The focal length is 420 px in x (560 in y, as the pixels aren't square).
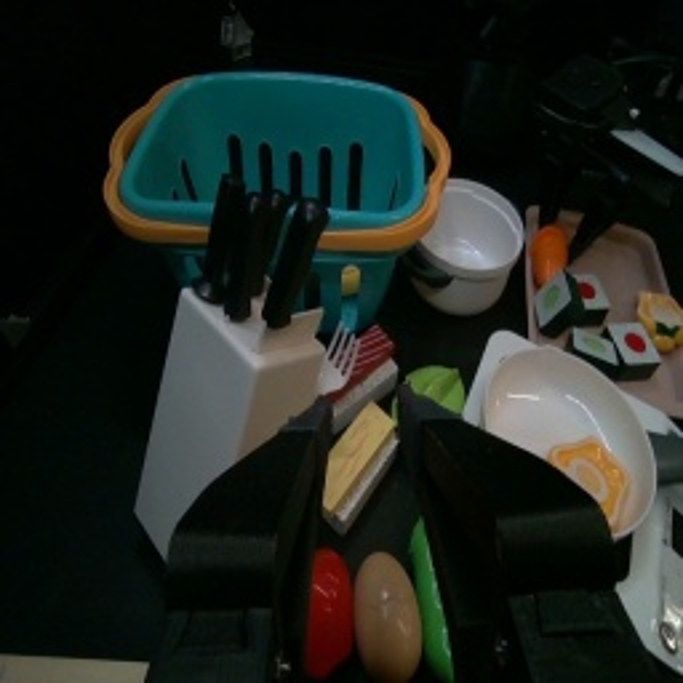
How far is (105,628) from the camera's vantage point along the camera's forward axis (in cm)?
28.6

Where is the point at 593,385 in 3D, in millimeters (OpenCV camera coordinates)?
(218, 27, 362)

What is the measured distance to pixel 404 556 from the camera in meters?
0.317

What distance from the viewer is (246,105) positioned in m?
0.455

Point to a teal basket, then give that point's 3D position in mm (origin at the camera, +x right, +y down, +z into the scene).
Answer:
(268, 161), at (-86, -159, 483)

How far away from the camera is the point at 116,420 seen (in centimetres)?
37.5

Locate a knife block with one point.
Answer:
(228, 388)

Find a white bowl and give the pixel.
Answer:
(481, 241)

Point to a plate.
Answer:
(548, 414)

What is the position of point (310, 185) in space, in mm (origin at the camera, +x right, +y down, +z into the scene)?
(-38, -141, 493)

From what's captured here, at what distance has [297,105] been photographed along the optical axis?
0.455m

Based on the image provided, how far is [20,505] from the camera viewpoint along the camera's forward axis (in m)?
0.328

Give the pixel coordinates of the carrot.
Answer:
[545,254]

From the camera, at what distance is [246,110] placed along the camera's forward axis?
0.457 meters

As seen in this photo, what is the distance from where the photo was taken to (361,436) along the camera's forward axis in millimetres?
335
